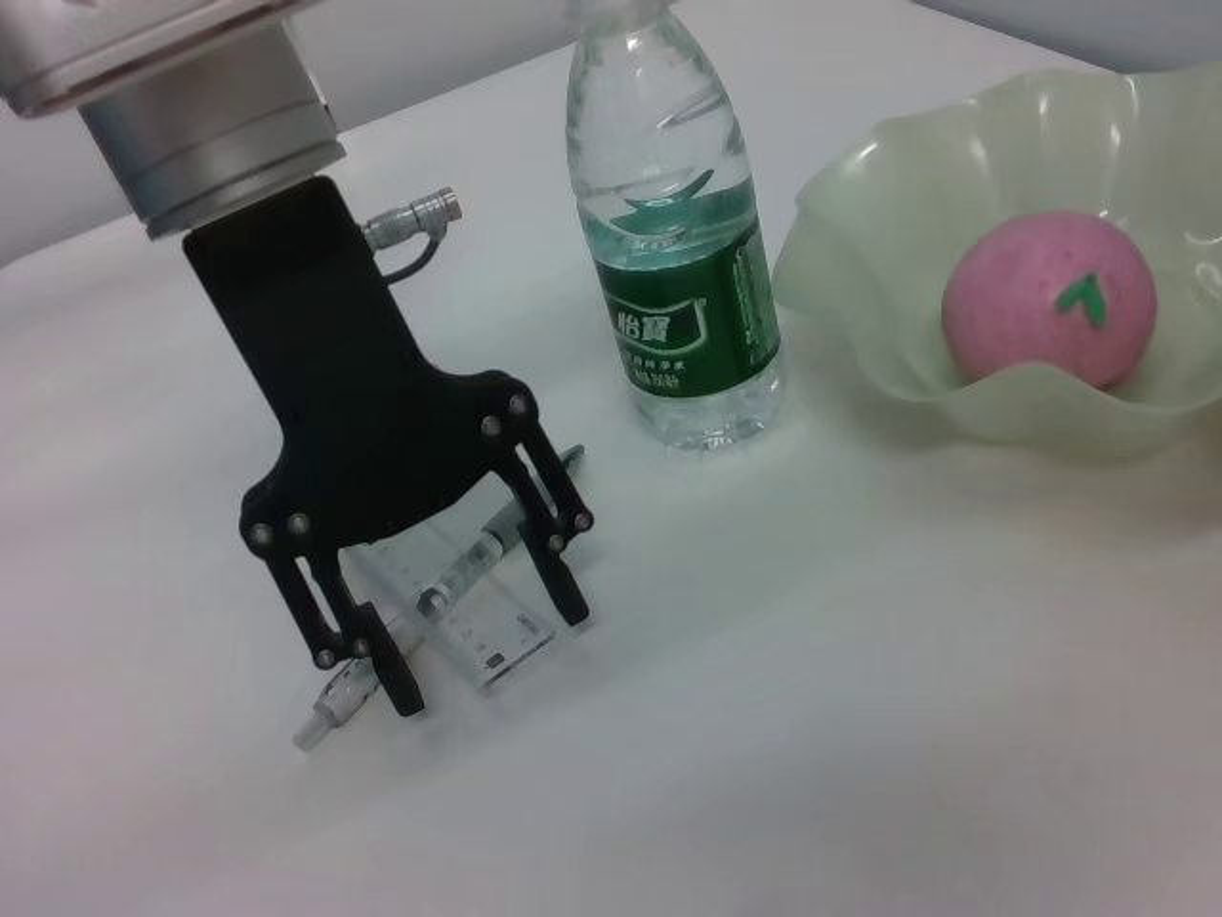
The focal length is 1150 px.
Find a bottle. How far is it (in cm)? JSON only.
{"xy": [678, 285], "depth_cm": 38.4}
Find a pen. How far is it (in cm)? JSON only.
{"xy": [442, 591], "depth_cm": 39.4}
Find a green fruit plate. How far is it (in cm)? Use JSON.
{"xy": [860, 230], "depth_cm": 45.6}
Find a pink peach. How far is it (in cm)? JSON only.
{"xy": [1051, 302], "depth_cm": 37.2}
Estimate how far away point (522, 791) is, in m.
0.332
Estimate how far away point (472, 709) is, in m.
0.361
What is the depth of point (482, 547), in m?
0.408
